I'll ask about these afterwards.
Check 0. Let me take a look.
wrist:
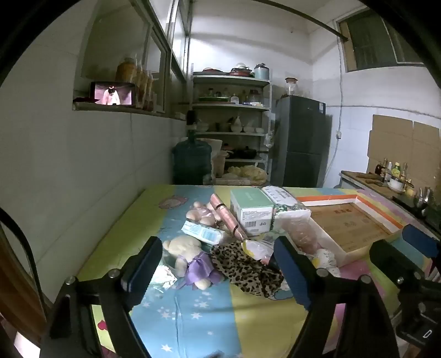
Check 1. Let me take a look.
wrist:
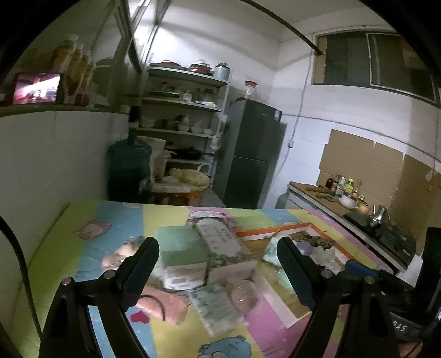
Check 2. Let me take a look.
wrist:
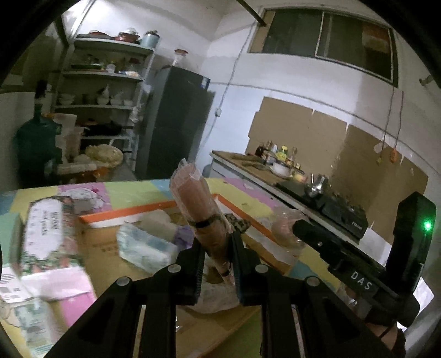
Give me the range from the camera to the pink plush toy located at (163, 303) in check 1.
It's roughly 18.1cm from the lens.
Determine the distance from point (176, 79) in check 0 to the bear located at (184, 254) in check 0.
About 205.1cm, straight-line.
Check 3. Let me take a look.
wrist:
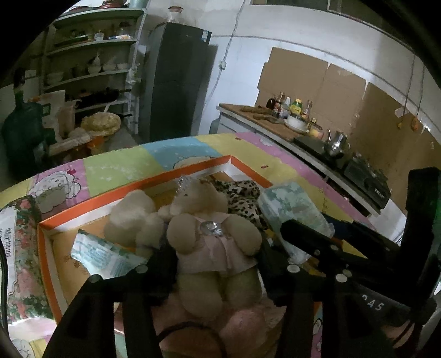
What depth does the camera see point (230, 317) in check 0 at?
About 16.2cm.
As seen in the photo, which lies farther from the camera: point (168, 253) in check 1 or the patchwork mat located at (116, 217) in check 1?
The patchwork mat located at (116, 217) in check 1, I'd say.
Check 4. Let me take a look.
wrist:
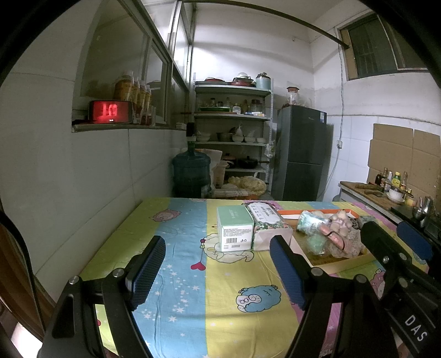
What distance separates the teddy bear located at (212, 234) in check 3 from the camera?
It's about 9.9cm away.
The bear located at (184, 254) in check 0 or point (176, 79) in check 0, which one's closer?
The closer one is the bear located at (184, 254) in check 0.
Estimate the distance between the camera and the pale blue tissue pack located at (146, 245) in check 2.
Its depth is about 16.6cm.
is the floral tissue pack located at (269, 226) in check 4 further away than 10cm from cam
Yes.
